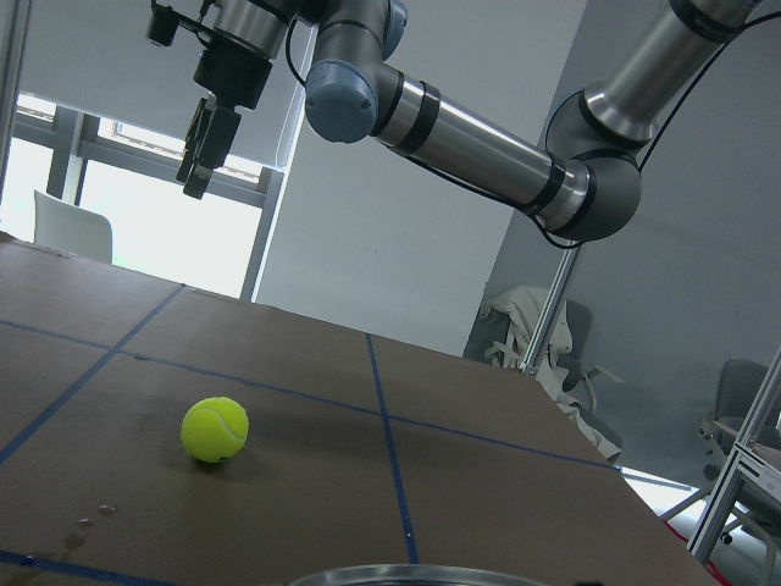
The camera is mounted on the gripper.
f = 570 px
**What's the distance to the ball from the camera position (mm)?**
579

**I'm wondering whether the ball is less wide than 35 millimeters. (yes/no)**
No

